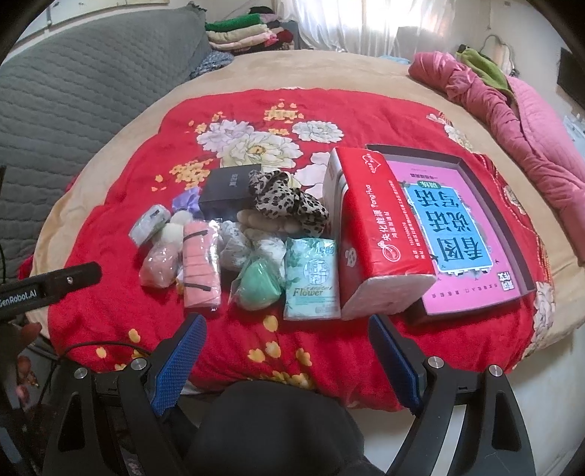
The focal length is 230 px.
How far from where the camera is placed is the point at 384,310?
21.3cm

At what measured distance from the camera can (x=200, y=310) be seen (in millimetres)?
229

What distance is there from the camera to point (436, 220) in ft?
0.98

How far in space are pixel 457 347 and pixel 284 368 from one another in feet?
0.65

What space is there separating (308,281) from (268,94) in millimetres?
601

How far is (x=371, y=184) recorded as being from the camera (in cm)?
22.3

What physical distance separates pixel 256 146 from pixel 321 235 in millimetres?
279

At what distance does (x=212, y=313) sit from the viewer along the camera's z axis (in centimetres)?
23.0

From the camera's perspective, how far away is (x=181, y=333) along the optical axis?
87 millimetres

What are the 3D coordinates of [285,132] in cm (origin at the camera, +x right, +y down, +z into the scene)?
(-1.5, -22.8, 46.5)

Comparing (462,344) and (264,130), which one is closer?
(462,344)

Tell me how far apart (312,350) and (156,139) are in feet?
1.90

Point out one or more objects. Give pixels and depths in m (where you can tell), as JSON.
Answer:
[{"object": "red tissue pack", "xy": [379, 236], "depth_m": 0.182}, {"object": "pink book", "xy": [462, 236], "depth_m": 0.280}, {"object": "pink quilt", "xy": [526, 126]}, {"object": "red flowered blanket", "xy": [118, 236], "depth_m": 0.299}, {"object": "leopard-print cloth", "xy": [287, 202], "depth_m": 0.207}, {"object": "green pouch", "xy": [260, 285], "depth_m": 0.203}]

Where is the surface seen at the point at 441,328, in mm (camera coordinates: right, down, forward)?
(168, 99, 206)

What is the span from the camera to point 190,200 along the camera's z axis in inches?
11.77

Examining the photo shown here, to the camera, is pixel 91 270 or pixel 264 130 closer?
pixel 91 270

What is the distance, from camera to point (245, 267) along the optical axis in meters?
0.22

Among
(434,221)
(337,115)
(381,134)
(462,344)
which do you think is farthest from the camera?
(337,115)
